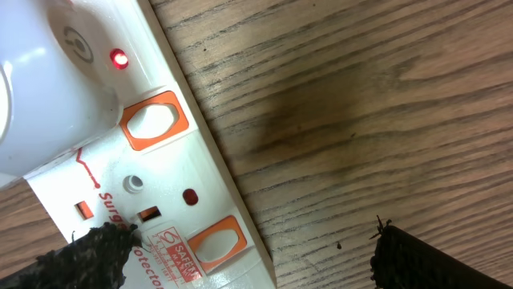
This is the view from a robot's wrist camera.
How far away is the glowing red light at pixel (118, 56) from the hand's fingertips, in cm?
8
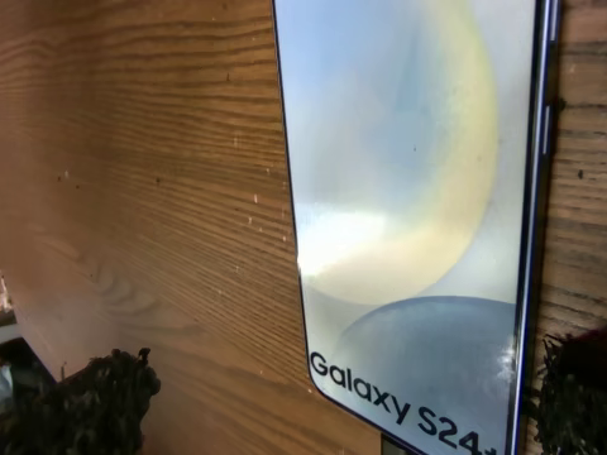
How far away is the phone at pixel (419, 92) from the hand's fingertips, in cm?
7
